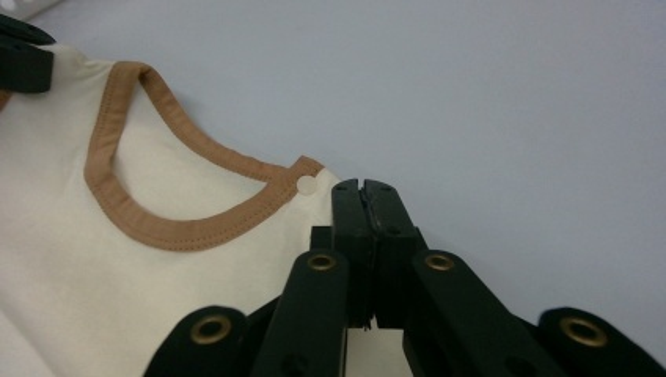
**Question:** Could you estimate how far point (316,77) is from the camera? Use cm.
**Answer:** approx. 20.6 cm

**Question:** Depth reading at point (624,124)? Use cm.
**Answer:** approx. 17.1 cm

**Question:** Need depth of point (204,139) from the camera. Use cm.
**Answer:** approx. 17.8 cm

**Question:** Is point (231,49) less than 10 cm from the camera? Yes or no?
**Answer:** no

**Question:** From the camera, how far is point (104,128)? Use cm.
**Answer:** approx. 17.6 cm

**Question:** i need the depth for point (608,157)
Use cm.
**Answer:** approx. 16.0 cm

